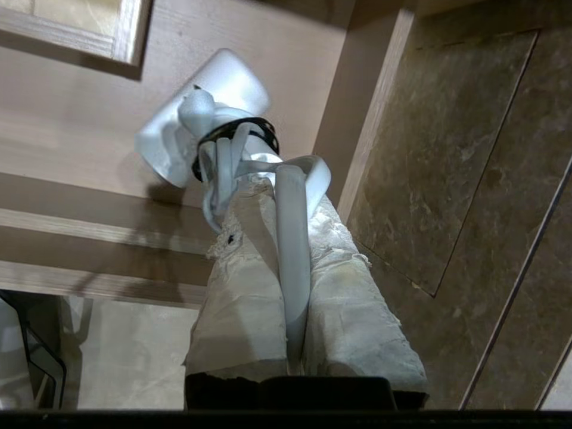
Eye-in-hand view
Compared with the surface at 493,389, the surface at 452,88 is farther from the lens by 12 cm.
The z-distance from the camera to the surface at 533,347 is 35 cm.
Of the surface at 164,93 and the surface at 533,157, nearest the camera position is the surface at 533,157.
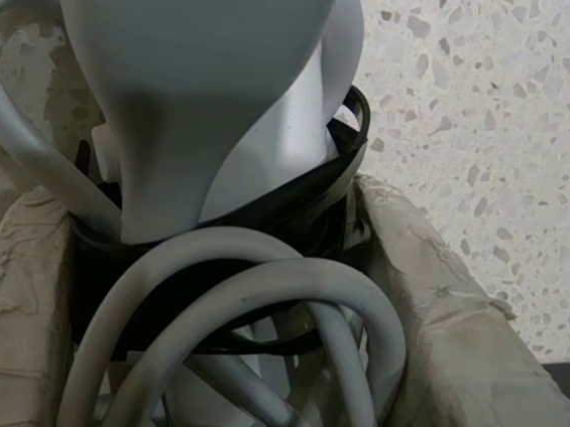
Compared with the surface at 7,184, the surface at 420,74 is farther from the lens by 3 cm.
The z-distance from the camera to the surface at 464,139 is 16 cm.
